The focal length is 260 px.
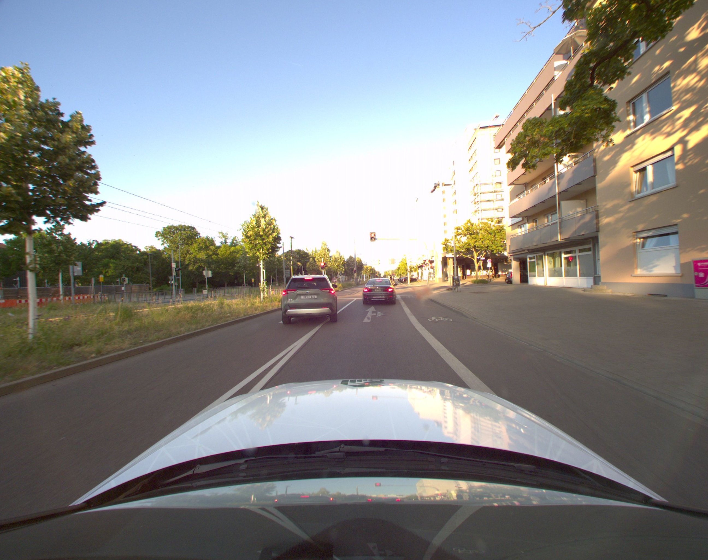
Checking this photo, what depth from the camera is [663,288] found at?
10159mm

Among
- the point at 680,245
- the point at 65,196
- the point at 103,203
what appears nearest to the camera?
the point at 65,196

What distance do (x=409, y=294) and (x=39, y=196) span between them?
19759 mm

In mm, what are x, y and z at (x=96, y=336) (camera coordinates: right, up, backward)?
(-5593, -1226, -5654)

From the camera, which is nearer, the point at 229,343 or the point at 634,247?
the point at 229,343

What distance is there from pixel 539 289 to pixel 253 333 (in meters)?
17.4

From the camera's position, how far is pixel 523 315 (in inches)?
337

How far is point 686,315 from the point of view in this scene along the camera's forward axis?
6542mm

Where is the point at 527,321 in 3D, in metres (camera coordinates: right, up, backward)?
(4.86, -1.23, -7.66)

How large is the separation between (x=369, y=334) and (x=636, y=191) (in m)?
13.3

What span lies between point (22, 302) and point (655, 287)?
43831mm

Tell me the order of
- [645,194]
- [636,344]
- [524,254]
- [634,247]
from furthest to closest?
1. [524,254]
2. [634,247]
3. [645,194]
4. [636,344]

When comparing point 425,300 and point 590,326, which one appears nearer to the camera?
point 590,326

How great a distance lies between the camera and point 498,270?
54.6 m

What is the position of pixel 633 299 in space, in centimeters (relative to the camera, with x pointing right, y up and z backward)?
(977, -75, -945)

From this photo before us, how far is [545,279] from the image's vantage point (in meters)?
20.9

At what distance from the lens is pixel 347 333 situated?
23.6ft

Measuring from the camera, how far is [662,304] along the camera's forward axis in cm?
821

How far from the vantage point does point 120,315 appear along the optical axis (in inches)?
387

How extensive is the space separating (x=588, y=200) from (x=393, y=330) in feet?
52.9

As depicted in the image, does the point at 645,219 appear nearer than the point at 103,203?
No

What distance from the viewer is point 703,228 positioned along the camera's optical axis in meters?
8.80

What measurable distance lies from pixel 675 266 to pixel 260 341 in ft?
48.4
